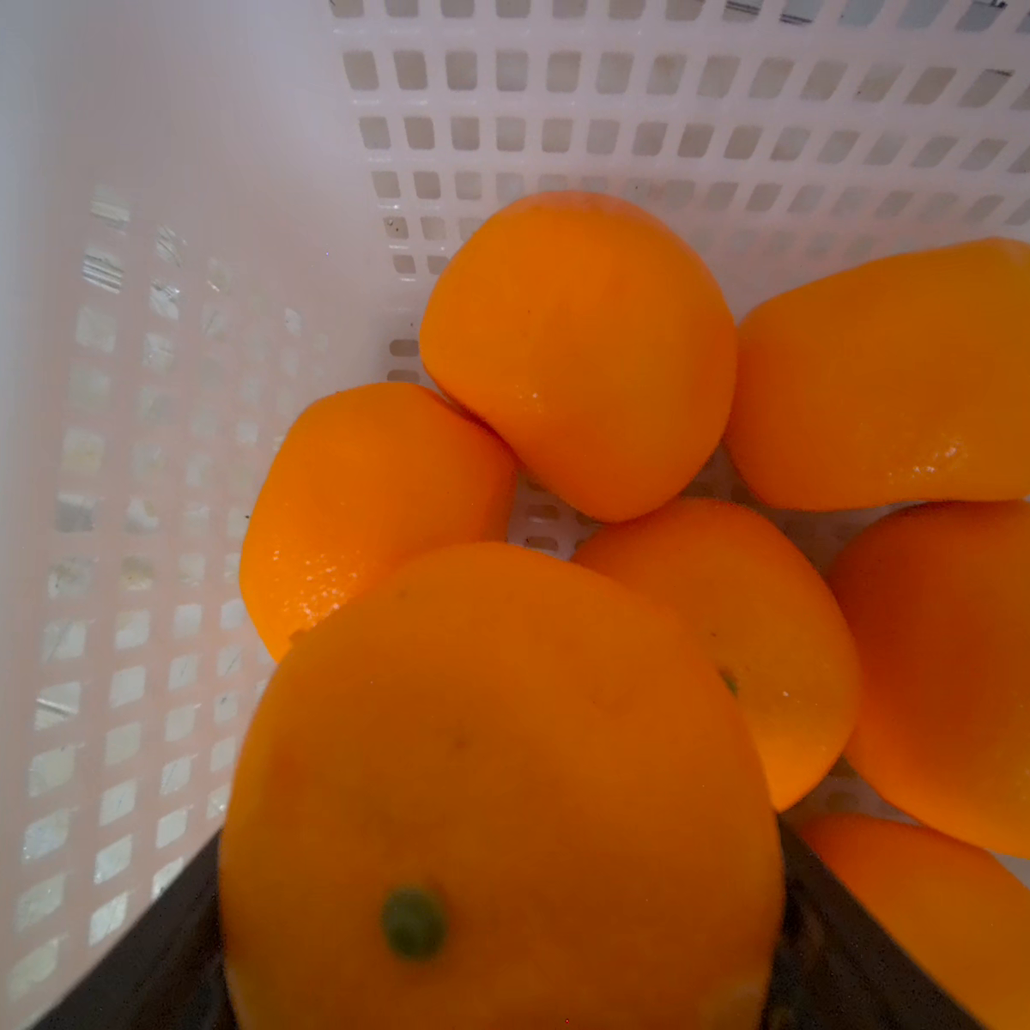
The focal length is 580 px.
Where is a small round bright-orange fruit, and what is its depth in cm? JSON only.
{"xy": [705, 555], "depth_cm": 12.7}
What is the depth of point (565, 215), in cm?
12.1
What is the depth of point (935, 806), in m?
0.125
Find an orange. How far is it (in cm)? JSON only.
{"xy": [504, 852], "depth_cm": 6.1}
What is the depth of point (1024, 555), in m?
0.119
